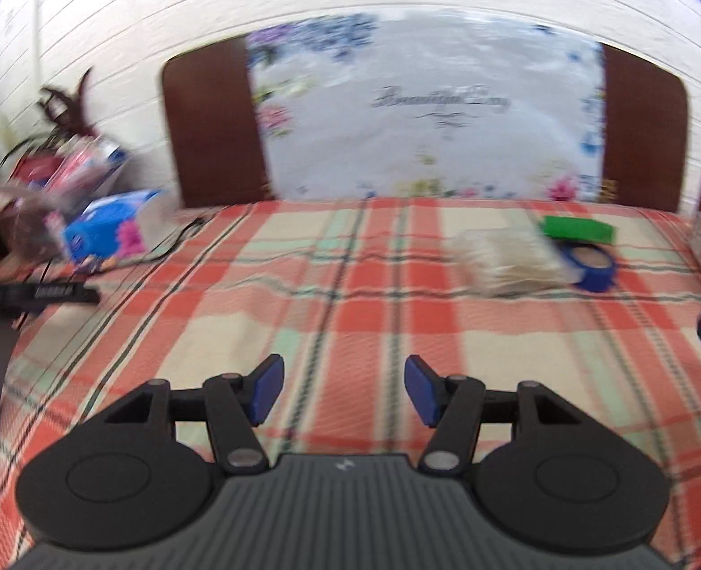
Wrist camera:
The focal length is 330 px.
(1) How far from the spot at pixel (126, 171) is the plaid bed cover at pixel (351, 310)? Tell me briefly.
Solution: Looks like 0.503 meters.
(2) In this picture, how far from the camera is the brown headboard at pixel (208, 130)? Tell me briefly.
Solution: Close to 0.405 meters.
(3) If you measured from the camera, would the floral pillow at pixel (423, 113) or the blue packet at pixel (110, 229) be closer? Answer in a sentence.
Solution: The blue packet sits closer.
(4) Tell me: the plaid bed cover at pixel (351, 310) or the spot at pixel (462, 36), which is nearer the camera? Answer in a sentence.
Solution: That's the plaid bed cover at pixel (351, 310).
(5) What distance is the green box at pixel (579, 229) from the camera at? Tell me briefly.
Solution: 0.227 meters or so.
(6) Find the distance between the spot at pixel (389, 241) and the camera. Tell me briefly.
Solution: Roughly 0.300 meters from the viewpoint.
(7) The blue tape roll at pixel (593, 267) to the floral pillow at pixel (423, 113), how far? Tell me briefly.
Solution: 0.262 meters or so.
(8) Depth estimate for the blue tape roll at pixel (593, 267), please. Tell me briefly.
Solution: About 0.216 meters.
